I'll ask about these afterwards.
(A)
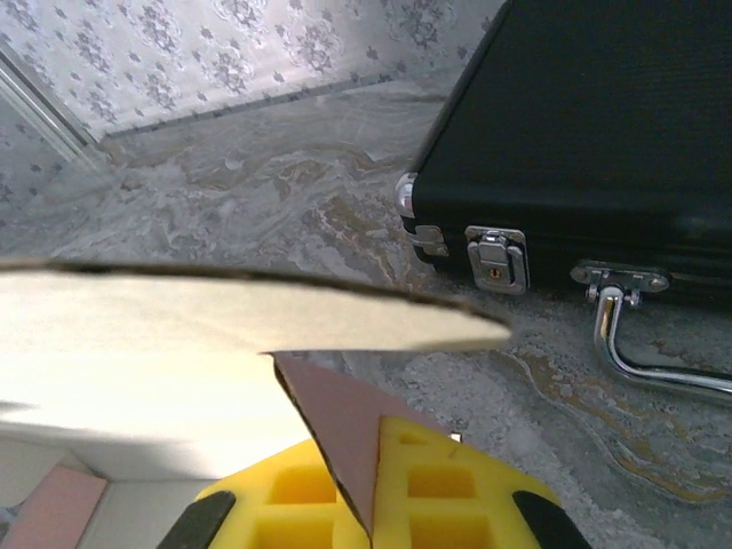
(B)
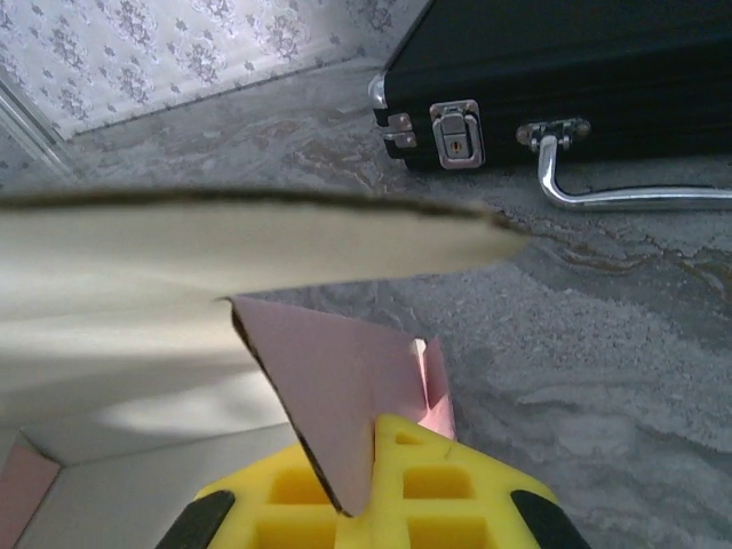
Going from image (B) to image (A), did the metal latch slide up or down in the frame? Down
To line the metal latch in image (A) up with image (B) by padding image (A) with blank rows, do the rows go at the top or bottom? Bottom
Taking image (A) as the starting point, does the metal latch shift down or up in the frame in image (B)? Up
